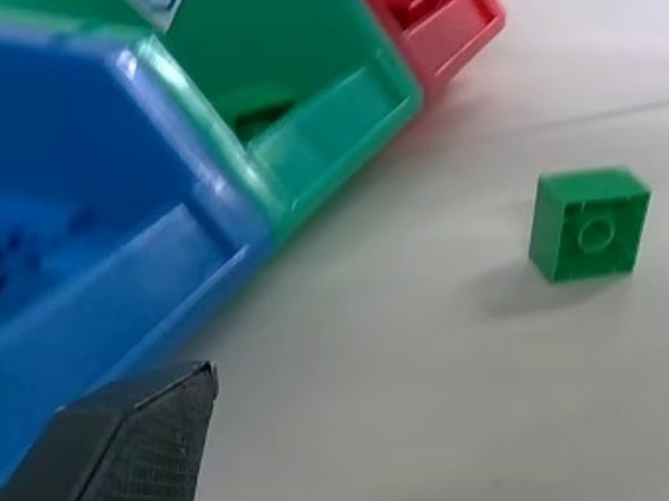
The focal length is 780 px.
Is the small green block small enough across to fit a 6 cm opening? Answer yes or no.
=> yes
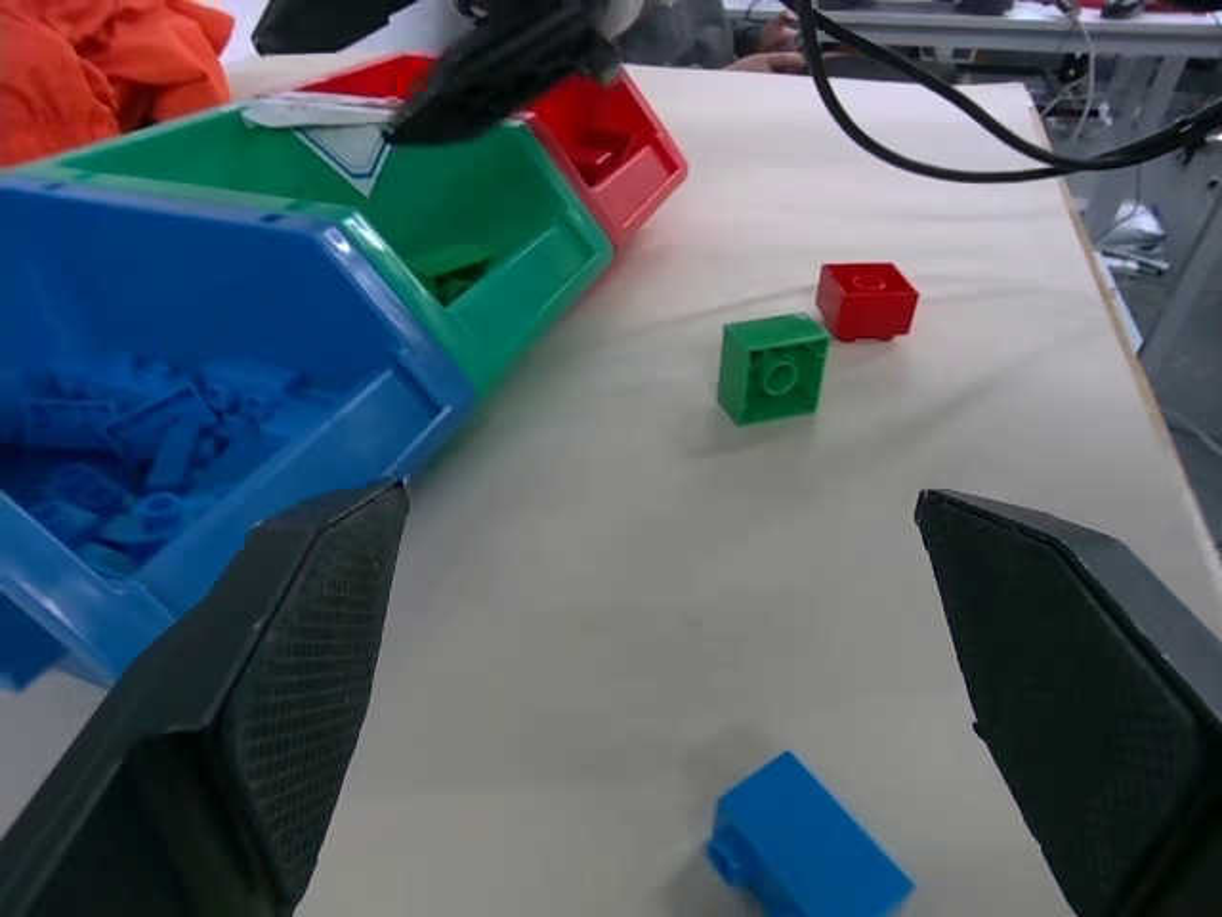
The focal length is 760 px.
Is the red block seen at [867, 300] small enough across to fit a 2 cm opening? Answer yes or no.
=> no
